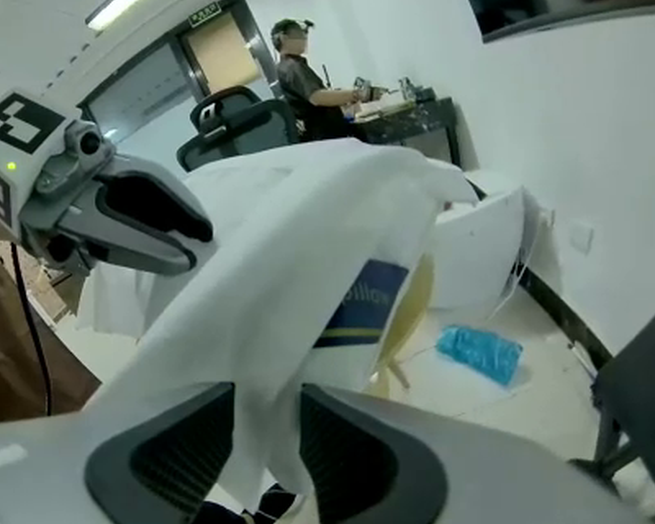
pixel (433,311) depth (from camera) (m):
1.15
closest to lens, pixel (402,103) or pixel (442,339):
pixel (442,339)
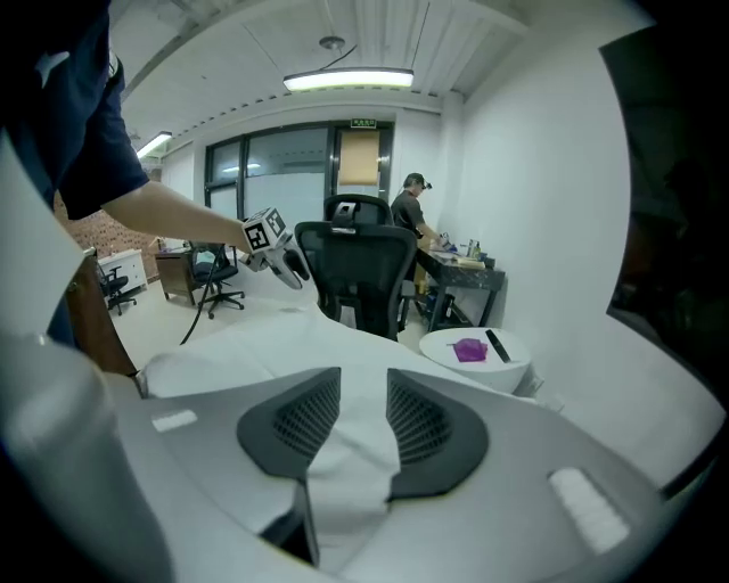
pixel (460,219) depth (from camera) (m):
1.72
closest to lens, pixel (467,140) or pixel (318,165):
pixel (467,140)
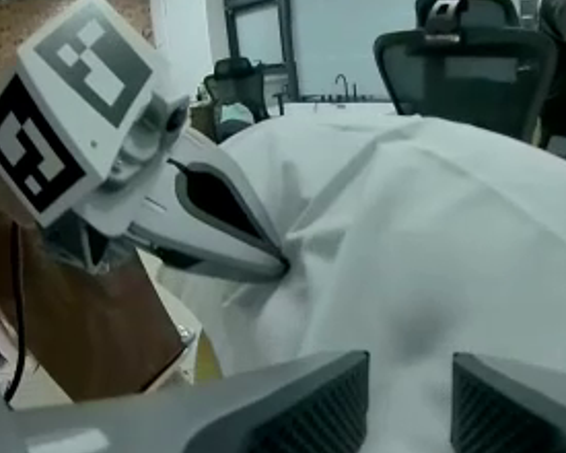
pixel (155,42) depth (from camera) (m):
4.00
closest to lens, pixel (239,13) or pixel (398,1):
pixel (398,1)
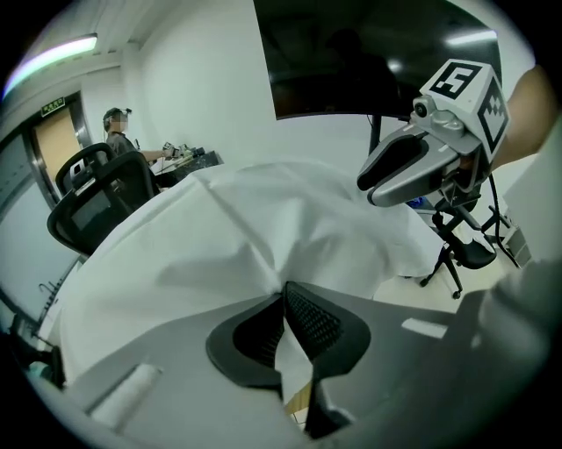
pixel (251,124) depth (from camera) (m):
0.92
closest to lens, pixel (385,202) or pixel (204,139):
pixel (385,202)
